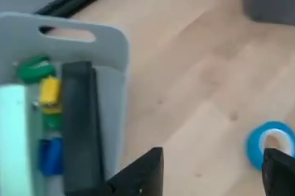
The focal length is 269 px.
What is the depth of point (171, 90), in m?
0.349
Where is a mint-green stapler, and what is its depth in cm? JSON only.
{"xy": [10, 144], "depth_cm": 24.5}
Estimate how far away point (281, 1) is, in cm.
37.2
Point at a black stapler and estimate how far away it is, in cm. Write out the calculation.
Location: (81, 136)
Opposite edges: (61, 131), (100, 130)
Apparent size = sqrt((100 - 61)^2 + (131 - 130)^2) = 39 px
Actual size: about 3.5 cm
Distance from the camera = focal length * actual size / apparent size = 269 * 3.5 / 39 = 24.1 cm
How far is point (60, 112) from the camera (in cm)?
28.1
